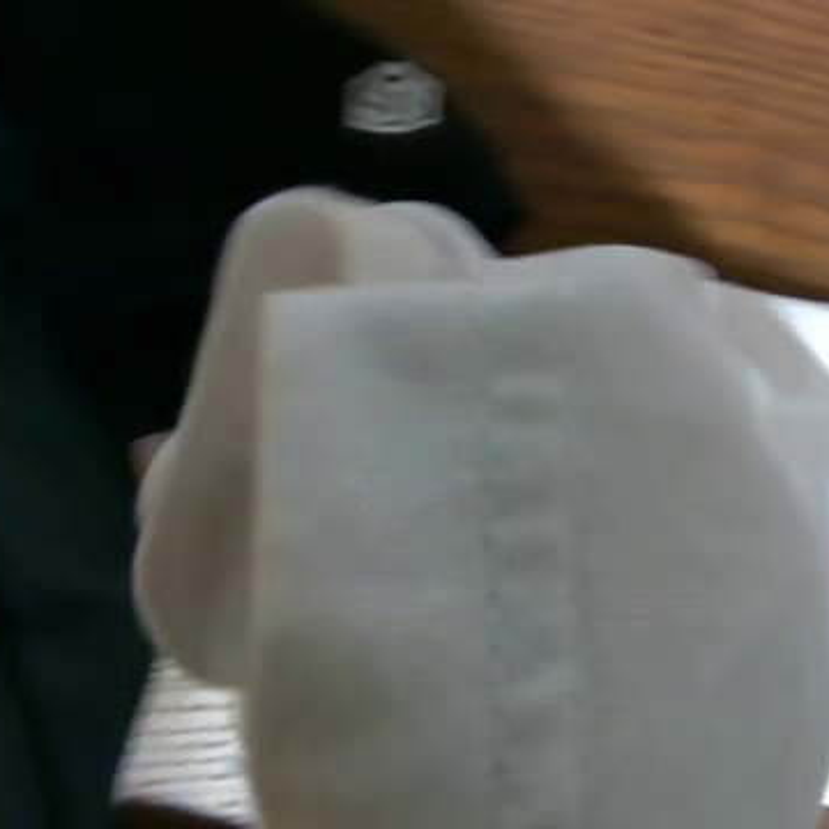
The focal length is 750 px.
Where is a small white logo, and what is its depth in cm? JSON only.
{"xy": [394, 93], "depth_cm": 17.1}
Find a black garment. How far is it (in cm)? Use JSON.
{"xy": [14, 150], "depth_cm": 14.0}
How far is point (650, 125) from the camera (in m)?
0.21
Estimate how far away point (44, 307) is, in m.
0.15
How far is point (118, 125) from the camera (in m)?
0.16
